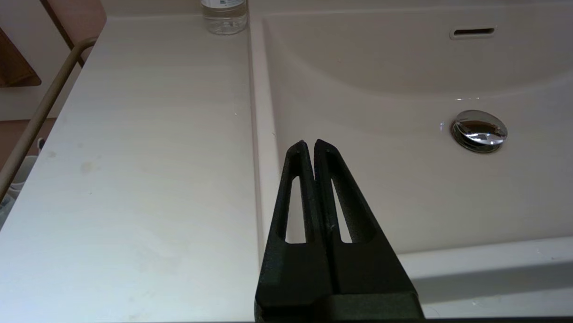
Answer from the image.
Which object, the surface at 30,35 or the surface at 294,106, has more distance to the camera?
the surface at 30,35
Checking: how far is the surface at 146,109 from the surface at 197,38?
approx. 15 centimetres
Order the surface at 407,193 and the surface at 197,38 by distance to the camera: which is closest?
the surface at 407,193
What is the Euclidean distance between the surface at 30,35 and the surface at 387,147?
approx. 55 centimetres
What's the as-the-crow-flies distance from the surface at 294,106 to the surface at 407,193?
approx. 15 centimetres
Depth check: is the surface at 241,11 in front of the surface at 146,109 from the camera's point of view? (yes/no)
no
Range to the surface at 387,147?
approx. 36 centimetres
